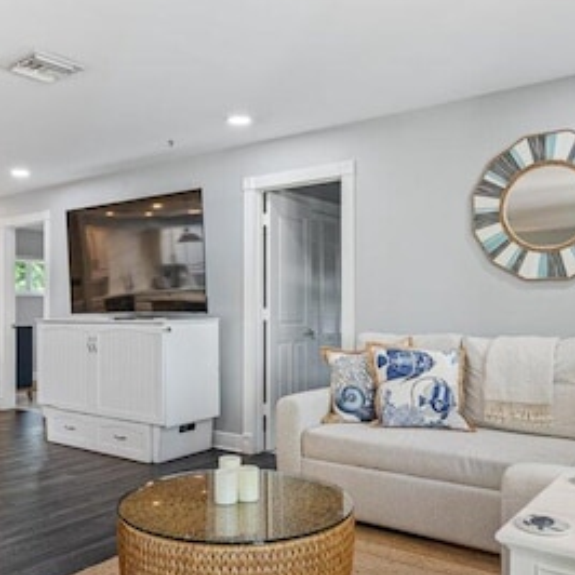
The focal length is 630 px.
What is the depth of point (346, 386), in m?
3.395
